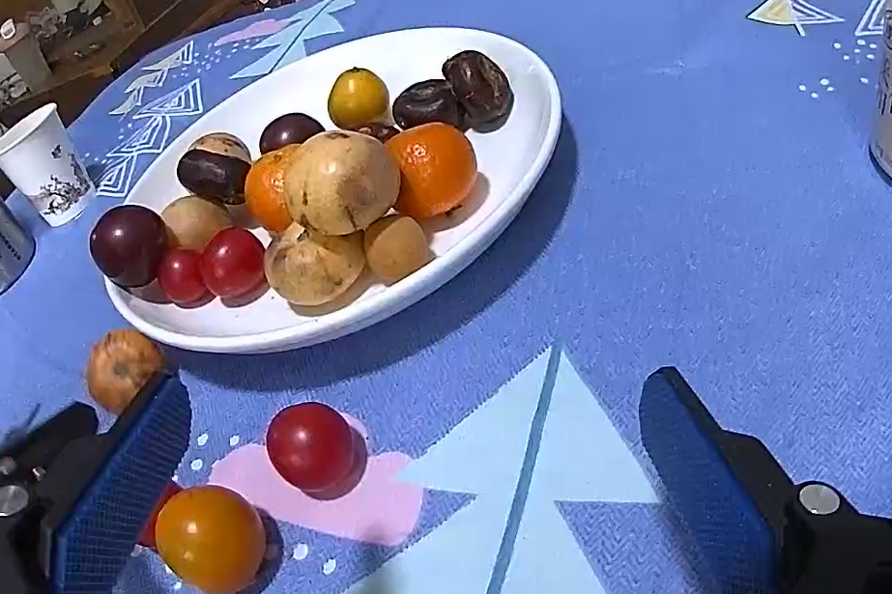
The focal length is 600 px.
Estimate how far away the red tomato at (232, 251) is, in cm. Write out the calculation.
Real span ≈ 3.3 cm
Edge pixels: (232, 227), (232, 297)
Span in the image = 297 − 227 = 70 px
Distance from the camera = focal length × real span ÷ span in the image = 600 × 3.3 ÷ 70 = 28.3 cm
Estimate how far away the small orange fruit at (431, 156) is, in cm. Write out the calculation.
Real span ≈ 4.0 cm
Edge pixels: (427, 124), (439, 215)
Span in the image = √((439 − 427)² + (215 − 124)²) = 92 px
Distance from the camera = focal length × real span ÷ span in the image = 600 × 4.0 ÷ 92 = 26.1 cm
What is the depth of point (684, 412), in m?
0.09
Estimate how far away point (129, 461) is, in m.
0.09
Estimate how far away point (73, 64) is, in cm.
118.4
